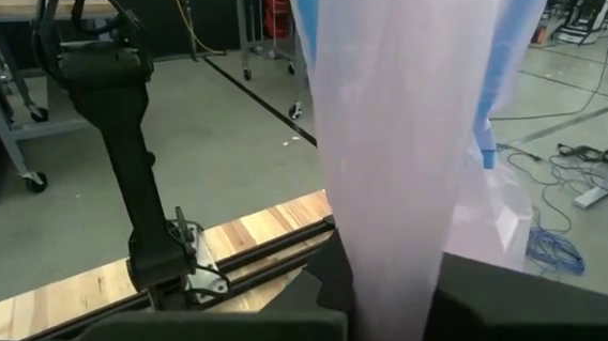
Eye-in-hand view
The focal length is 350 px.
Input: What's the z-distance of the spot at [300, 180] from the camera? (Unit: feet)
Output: 7.5
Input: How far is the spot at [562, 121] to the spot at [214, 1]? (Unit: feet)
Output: 13.3
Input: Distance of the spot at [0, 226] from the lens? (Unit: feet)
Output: 5.9
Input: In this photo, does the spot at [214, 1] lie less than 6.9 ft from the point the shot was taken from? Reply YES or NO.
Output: NO
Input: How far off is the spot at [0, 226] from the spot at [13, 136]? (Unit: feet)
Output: 1.6
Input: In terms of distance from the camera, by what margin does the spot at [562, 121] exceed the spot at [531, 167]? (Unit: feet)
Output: 2.3
